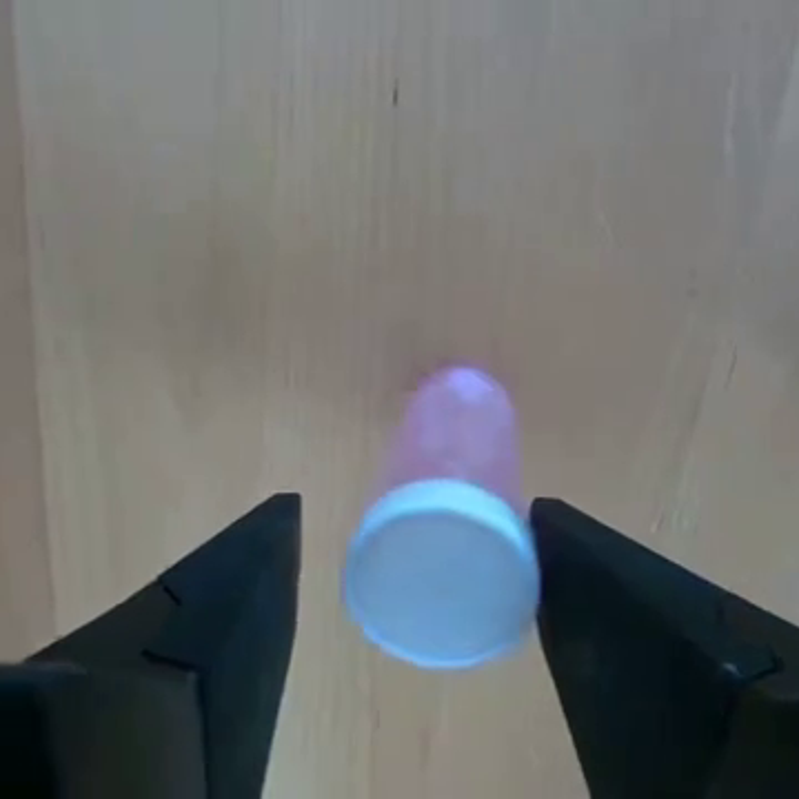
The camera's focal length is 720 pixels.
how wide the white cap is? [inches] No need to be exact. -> 1 inch.
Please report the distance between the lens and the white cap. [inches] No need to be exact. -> 3 inches.
